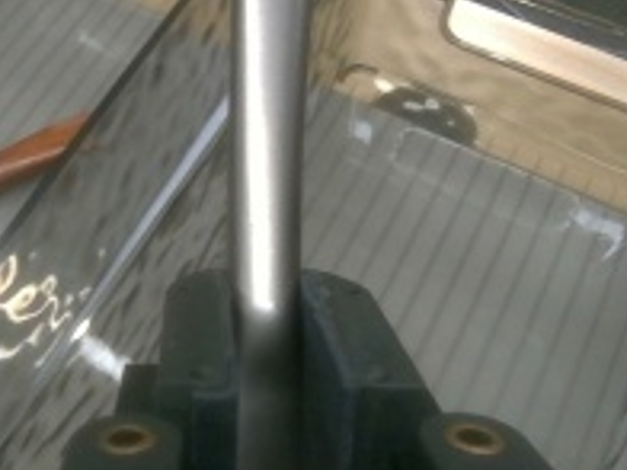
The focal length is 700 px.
Looking at the steel utensil handle at (267, 135) and the point at (155, 59), what sits nearer the lens is the steel utensil handle at (267, 135).
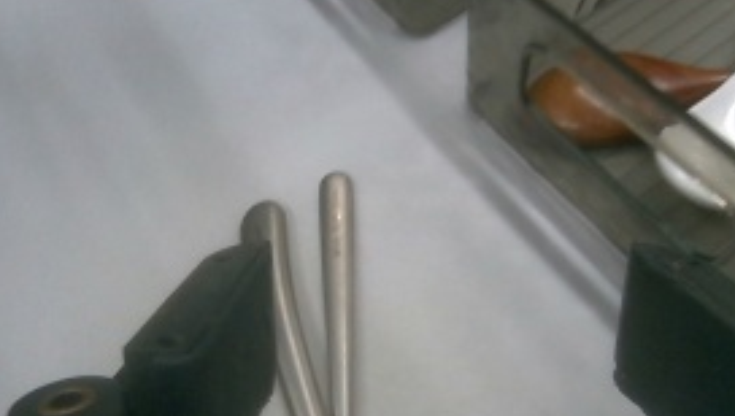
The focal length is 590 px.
Looking at the point at (409, 287) and the point at (106, 17), what sits nearer the lens is the point at (409, 287).
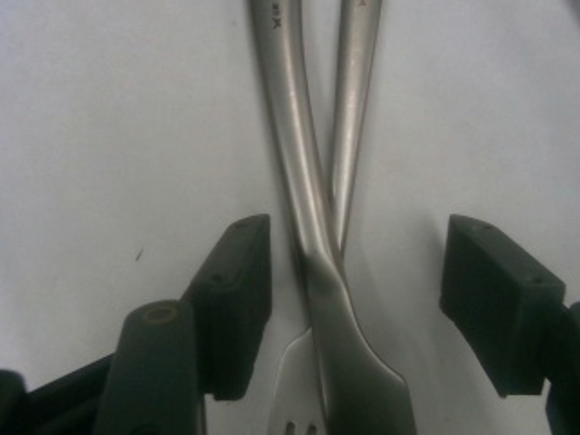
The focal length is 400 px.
Looking at the tabletop at (75, 136) and the point at (524, 406), what sits nearer the lens is the point at (524, 406).
